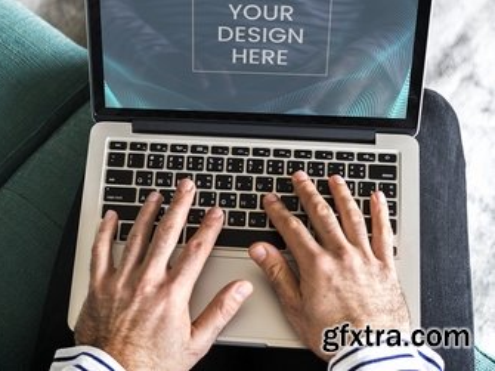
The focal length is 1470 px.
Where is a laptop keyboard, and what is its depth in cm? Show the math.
Location: (238, 184)
Opposite edges: (105, 184), (395, 181)
Size in pixels = √((395 - 105)² + (184 - 181)²) = 290 px
Actual size ≈ 27.4 cm
Depth = focal length · actual size / size in pixels = 1470 · 27.4 / 290 = 138.9 cm
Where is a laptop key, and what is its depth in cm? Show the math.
Location: (243, 238)
Opposite edges: (185, 235), (284, 240)
Size in pixels = √((284 - 185)² + (240 - 235)²) = 99 px
Actual size ≈ 9.2 cm
Depth = focal length · actual size / size in pixels = 1470 · 9.2 / 99 = 136.6 cm
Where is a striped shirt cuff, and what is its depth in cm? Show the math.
Location: (386, 359)
Opposite edges: (328, 362), (442, 359)
Size in pixels = √((442 - 328)² + (362 - 359)²) = 114 px
Actual size ≈ 9.6 cm
Depth = focal length · actual size / size in pixels = 1470 · 9.6 / 114 = 123.8 cm
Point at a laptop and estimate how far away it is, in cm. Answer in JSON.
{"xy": [251, 87], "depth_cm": 139.1}
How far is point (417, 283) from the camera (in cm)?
132.4
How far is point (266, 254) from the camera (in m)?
1.32
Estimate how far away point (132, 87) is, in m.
1.40
